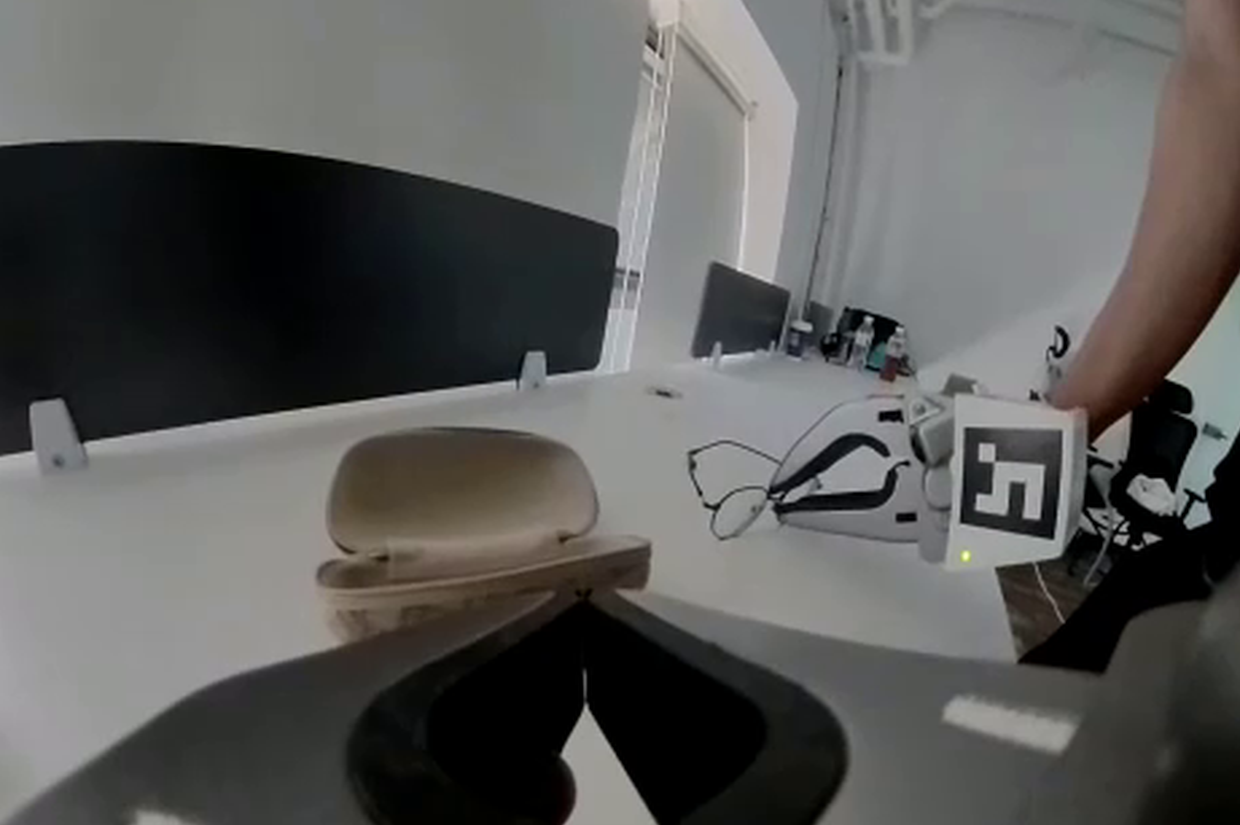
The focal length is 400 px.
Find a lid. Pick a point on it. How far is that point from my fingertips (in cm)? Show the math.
Where the fingertips would meet: at (616, 585), depth ≈ 11.0 cm
Lid: at (418, 493), depth ≈ 22.8 cm
Ahead = object depth − fingertip depth = 22.8 − 11.0 = 11.8 cm
Right of the fingertips ≈ -10.9 cm
Down from the fingertips ≈ 0.2 cm
Distance = √(ahead² + right² + down²) = √(11.8² + (-10.9)² + 0.2²) = 16.1 cm
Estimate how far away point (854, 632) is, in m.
0.21
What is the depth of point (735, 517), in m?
0.33
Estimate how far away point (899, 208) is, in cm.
235.2
